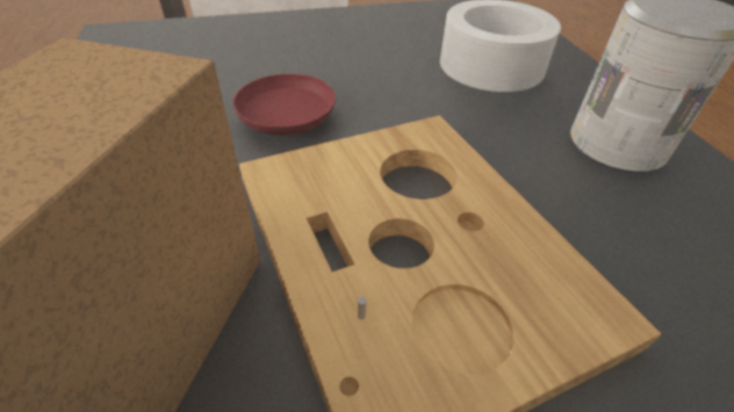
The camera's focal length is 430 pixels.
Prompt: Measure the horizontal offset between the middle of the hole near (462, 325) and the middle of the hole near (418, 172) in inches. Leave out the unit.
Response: 4.7

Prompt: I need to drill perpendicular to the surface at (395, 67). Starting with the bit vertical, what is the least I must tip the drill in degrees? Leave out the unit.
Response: 0

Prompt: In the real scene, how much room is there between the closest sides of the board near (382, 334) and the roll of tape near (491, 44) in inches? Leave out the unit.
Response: 3.5

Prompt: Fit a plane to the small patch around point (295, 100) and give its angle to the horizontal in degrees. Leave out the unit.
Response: 0

